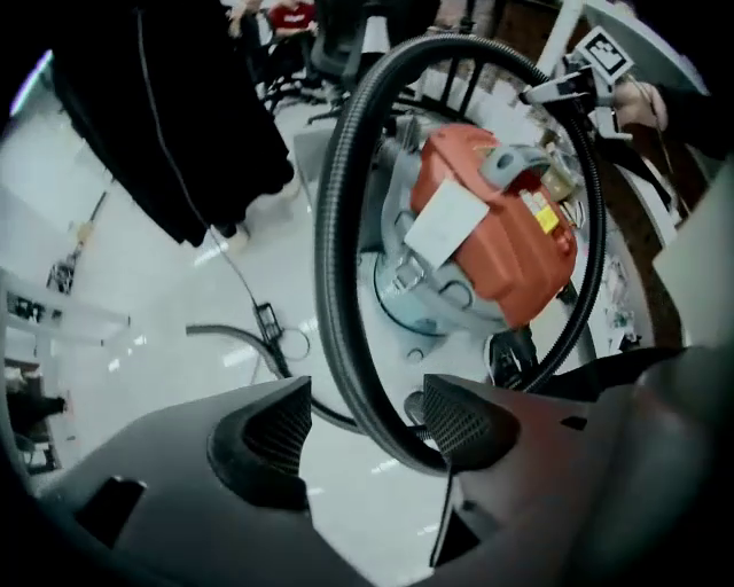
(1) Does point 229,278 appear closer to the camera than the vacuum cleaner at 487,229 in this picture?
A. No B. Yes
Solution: A
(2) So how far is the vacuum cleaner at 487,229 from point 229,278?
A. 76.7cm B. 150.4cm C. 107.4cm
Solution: A
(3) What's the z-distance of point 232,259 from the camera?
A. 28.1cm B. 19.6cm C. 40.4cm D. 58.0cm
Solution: D
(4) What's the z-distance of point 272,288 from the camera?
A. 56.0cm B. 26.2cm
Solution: A
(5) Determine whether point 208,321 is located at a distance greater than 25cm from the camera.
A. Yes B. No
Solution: A
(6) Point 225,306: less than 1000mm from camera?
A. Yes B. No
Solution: A
